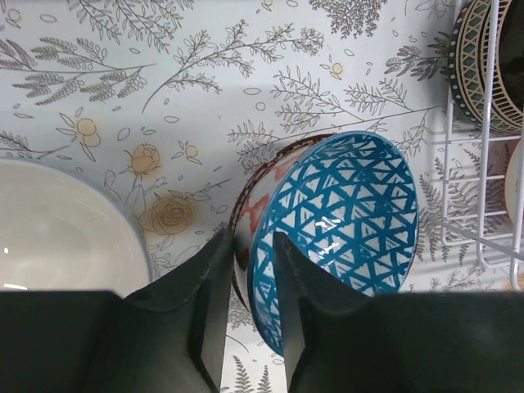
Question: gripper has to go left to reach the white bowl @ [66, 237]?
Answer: yes

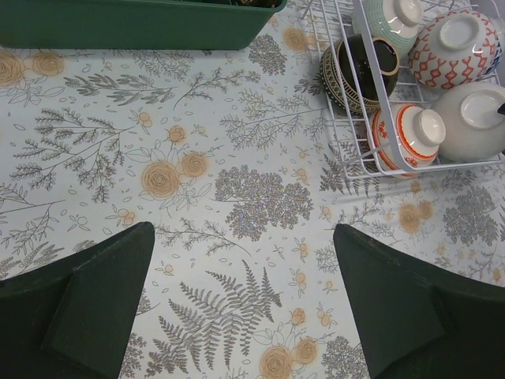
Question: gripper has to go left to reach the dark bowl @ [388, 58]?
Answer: no

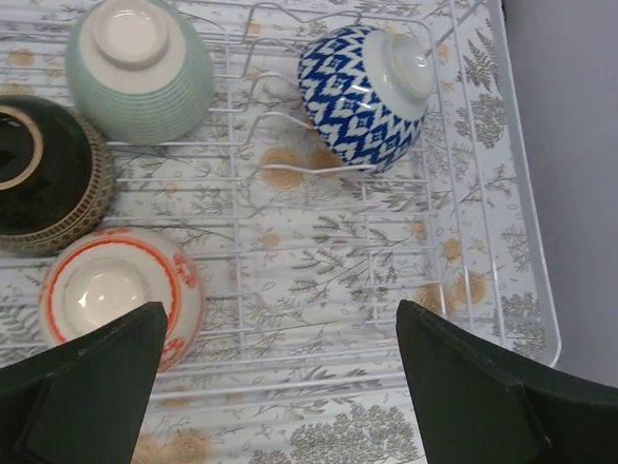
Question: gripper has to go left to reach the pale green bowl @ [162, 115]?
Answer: yes

